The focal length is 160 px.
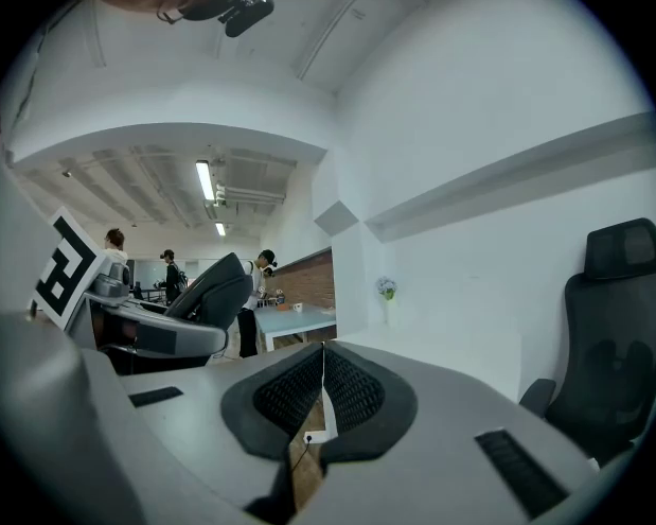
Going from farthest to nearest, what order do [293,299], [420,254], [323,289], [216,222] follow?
1. [216,222]
2. [293,299]
3. [323,289]
4. [420,254]

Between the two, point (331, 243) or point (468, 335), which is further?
point (331, 243)

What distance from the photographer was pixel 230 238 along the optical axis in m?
5.134

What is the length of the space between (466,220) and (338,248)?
0.899 m

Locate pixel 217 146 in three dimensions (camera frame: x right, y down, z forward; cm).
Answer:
(-160.0, -167.7, 174.3)

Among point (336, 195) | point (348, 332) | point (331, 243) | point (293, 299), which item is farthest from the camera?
point (293, 299)

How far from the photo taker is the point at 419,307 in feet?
2.845

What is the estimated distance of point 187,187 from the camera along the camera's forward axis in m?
2.642

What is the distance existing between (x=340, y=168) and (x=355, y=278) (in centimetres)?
80.7

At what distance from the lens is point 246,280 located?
0.182 metres

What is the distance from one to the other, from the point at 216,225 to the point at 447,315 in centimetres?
513.6

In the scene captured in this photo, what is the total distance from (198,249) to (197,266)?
23.14 inches

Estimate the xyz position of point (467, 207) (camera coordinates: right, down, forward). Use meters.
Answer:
(0.701, -0.275, 0.629)

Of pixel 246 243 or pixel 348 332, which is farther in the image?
pixel 246 243

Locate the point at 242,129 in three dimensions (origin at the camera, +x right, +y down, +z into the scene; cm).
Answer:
(-58.8, -90.8, 82.9)

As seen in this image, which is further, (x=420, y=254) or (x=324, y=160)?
(x=324, y=160)

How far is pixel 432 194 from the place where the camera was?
701 millimetres

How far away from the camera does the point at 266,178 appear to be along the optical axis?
276.2 centimetres

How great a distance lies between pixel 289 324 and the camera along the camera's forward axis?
1.275m

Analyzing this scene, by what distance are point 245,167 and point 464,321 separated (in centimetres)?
338.5

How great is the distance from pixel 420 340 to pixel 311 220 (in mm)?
1675

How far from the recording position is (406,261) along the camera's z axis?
95.8 centimetres

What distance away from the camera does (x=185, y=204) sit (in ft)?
10.610
